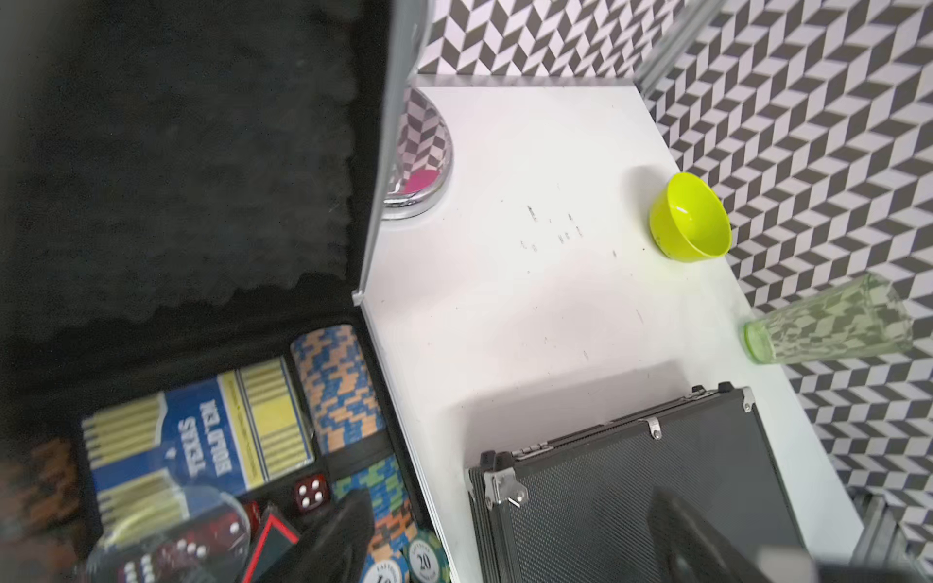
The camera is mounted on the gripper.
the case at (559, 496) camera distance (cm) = 23
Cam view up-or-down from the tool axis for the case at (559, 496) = down
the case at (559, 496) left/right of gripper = right
